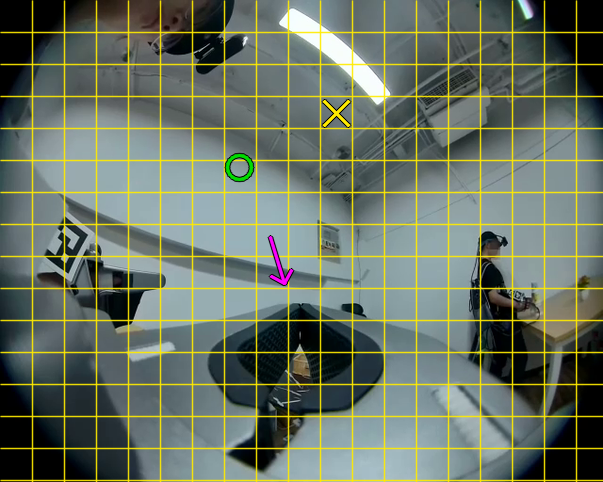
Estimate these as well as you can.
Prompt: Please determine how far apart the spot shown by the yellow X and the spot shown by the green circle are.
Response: 1.41 meters.

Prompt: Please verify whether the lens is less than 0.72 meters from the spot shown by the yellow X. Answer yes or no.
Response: No.

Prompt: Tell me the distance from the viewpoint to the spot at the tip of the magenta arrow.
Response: 1.45 meters.

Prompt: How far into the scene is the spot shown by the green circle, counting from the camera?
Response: 1.43 meters.

